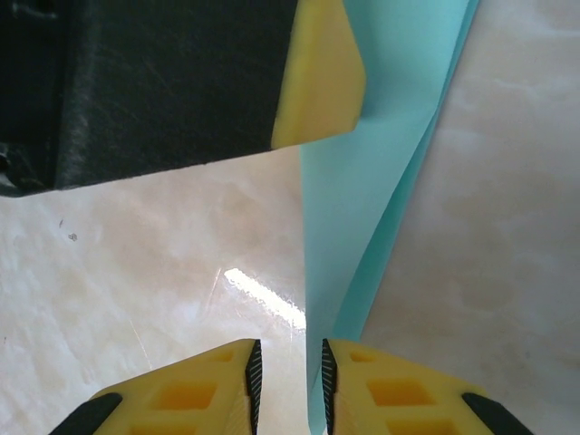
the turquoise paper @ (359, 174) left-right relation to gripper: Right.
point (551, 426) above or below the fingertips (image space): Below.
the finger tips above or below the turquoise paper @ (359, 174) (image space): Below.
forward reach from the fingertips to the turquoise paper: 3.5 cm.
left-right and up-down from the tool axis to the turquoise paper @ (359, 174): Right 2.0 cm and up 3.8 cm.
